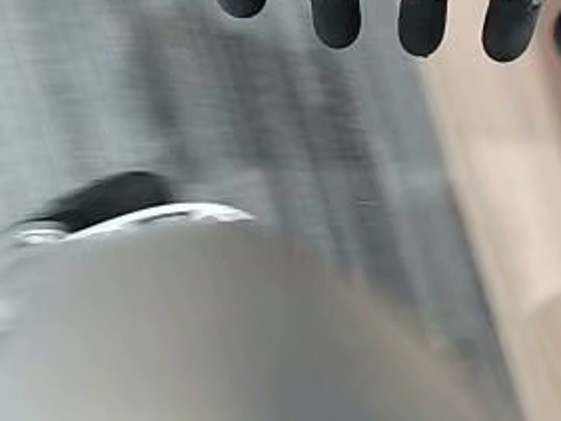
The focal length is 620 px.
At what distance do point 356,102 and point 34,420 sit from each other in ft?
1.81

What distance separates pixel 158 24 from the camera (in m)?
0.63

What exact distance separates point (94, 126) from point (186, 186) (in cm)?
9.9

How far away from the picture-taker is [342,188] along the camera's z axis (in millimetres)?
646

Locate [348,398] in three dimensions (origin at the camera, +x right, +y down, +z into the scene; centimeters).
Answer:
(1.4, 3.8, 12.8)

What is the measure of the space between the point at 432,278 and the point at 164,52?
1.172 ft

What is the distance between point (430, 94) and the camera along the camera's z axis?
67.1 cm

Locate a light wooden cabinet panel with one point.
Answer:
(542, 280)

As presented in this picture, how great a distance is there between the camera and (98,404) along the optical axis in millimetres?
141

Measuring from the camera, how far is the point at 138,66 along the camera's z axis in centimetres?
62.4

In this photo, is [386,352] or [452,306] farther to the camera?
[452,306]

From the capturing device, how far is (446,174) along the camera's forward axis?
66.7 cm

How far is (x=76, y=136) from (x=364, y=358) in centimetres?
52.6

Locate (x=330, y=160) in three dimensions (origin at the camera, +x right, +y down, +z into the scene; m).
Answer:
(0.053, -0.052, 0.646)

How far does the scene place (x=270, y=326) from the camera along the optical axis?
14.9cm

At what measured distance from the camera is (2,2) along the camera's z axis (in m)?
0.61

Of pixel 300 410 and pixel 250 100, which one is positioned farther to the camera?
pixel 250 100
